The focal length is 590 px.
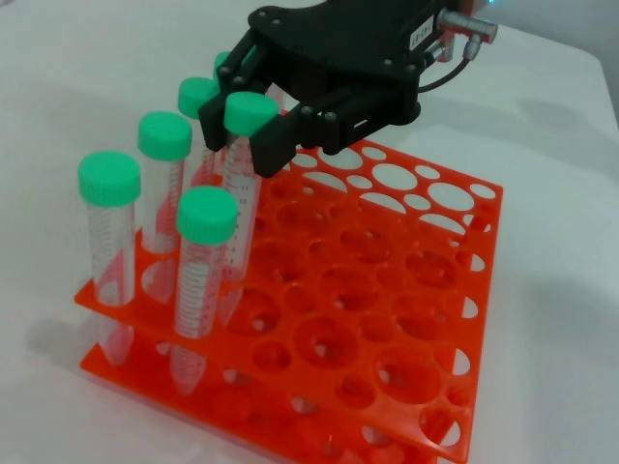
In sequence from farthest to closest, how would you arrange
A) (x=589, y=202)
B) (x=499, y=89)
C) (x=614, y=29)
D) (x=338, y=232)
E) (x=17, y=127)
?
1. (x=614, y=29)
2. (x=499, y=89)
3. (x=589, y=202)
4. (x=17, y=127)
5. (x=338, y=232)

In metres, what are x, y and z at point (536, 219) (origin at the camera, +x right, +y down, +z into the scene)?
(0.179, -0.011, 0.457)

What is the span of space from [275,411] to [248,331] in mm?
47

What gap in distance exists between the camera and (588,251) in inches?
17.27

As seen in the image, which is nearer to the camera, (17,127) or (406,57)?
(406,57)

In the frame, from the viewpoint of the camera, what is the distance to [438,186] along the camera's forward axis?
461 mm

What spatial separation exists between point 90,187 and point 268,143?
0.063 m

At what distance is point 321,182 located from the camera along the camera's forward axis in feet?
1.172

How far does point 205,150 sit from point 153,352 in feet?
0.326

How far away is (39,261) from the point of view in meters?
0.319

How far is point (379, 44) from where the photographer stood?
0.769 feet

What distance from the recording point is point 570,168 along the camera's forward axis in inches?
20.84

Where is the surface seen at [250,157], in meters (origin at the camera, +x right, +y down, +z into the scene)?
(-0.021, -0.030, 0.228)

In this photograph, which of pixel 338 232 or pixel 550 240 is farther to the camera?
pixel 550 240

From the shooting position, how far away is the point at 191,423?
26.7cm

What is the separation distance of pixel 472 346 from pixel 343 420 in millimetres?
69

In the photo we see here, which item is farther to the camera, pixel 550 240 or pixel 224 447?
pixel 550 240

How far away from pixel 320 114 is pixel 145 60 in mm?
343

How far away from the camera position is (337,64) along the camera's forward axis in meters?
0.227

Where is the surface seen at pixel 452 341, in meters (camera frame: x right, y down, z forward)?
(0.067, 0.048, 0.265)

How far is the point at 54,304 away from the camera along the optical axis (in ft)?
0.985

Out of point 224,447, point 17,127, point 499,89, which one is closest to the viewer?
point 224,447

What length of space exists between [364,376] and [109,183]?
0.123 metres
